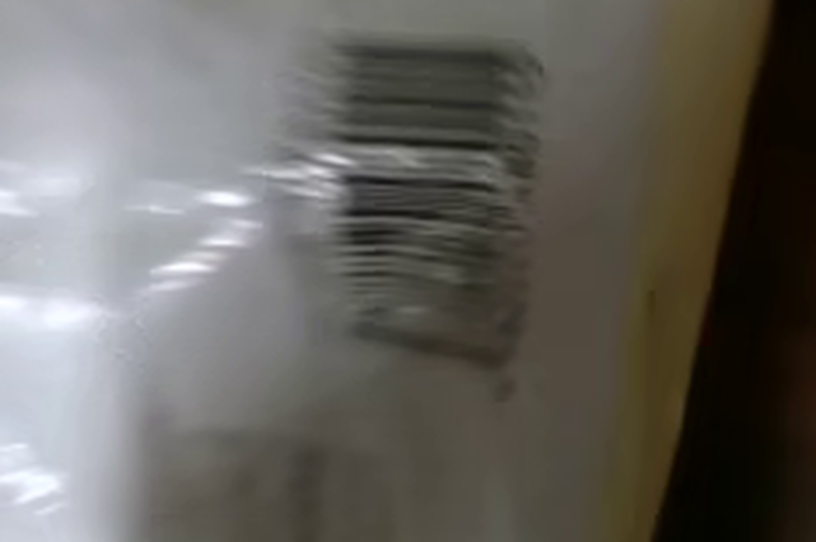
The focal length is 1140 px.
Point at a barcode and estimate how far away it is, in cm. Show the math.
Position in the image: (418, 152)
Edge pixels: (402, 343), (428, 44)
Span in pixels = √((428 − 402)² + (343 − 44)²) = 300 px
Actual span ≈ 2.2 cm
Depth = focal length × actual span / span in pixels = 1140 × 2.2 / 300 = 8.4 cm
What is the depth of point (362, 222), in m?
0.087
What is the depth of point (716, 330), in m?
0.118
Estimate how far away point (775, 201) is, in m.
0.114
